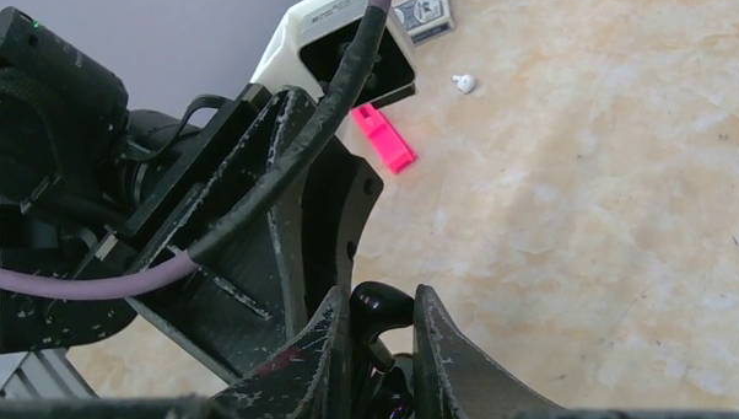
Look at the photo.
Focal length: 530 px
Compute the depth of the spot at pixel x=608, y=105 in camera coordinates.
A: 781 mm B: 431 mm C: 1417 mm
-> B
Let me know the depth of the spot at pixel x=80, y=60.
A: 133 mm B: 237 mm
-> B
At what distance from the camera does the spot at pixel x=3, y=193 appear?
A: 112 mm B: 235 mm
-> B
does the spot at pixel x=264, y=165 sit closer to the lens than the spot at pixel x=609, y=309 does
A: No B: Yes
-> B
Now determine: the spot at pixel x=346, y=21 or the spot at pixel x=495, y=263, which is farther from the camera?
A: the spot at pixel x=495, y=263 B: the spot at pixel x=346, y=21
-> A
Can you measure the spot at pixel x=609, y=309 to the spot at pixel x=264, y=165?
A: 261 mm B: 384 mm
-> A
